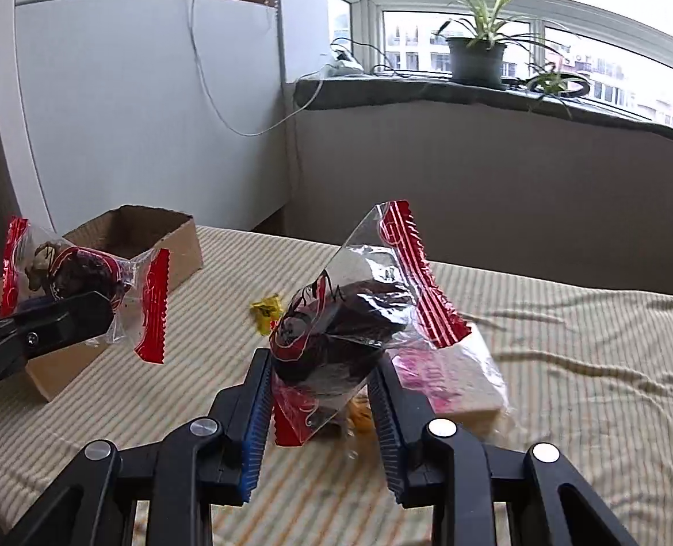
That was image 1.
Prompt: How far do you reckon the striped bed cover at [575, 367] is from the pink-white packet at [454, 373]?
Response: Around 13.3 cm

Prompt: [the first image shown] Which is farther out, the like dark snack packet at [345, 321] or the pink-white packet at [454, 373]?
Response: The pink-white packet

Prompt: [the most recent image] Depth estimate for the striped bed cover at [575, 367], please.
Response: Around 24.9 cm

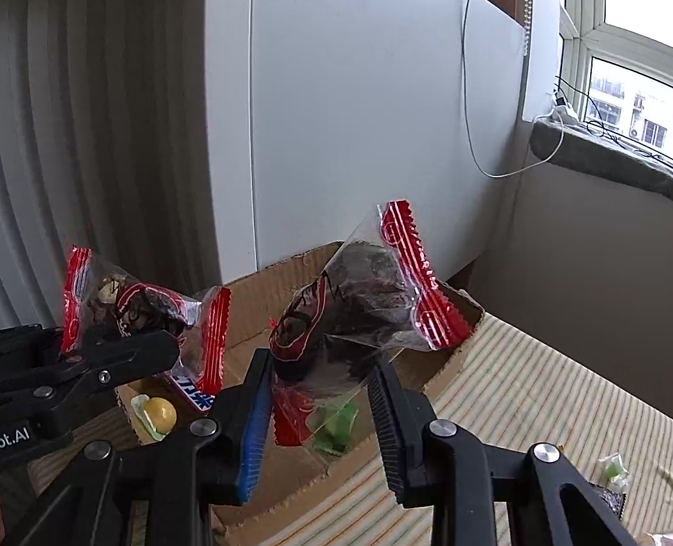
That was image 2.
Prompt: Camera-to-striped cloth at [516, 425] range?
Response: Around 24.6 cm

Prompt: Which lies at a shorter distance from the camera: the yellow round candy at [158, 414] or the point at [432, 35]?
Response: The yellow round candy at [158, 414]

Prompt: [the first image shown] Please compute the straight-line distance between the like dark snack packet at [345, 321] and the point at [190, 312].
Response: Around 27.6 cm

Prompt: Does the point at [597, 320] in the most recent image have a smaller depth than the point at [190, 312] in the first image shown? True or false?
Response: False

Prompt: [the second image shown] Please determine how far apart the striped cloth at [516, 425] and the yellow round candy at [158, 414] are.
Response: Around 27.3 cm

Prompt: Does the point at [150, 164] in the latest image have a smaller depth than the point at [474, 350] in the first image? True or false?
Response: False

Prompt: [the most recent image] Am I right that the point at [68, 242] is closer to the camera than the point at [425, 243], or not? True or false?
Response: True

